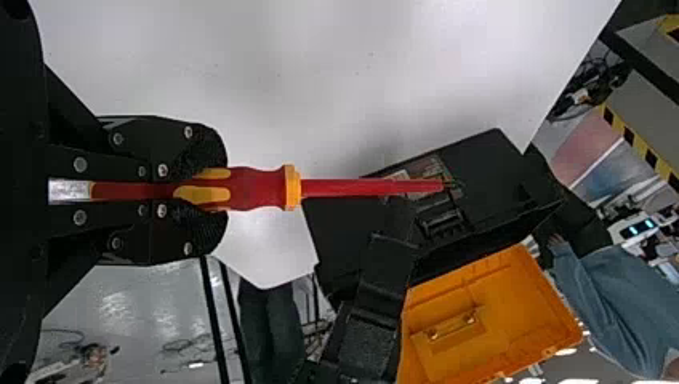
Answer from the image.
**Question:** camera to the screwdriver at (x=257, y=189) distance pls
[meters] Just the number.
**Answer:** 0.172

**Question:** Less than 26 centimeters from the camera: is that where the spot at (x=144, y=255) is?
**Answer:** yes

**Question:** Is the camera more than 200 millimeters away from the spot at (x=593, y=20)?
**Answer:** yes

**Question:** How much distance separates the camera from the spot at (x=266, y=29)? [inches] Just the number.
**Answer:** 10.8

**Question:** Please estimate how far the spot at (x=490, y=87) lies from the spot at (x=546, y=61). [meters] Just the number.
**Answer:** 0.080

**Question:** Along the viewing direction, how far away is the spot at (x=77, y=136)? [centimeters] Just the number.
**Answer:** 11.5

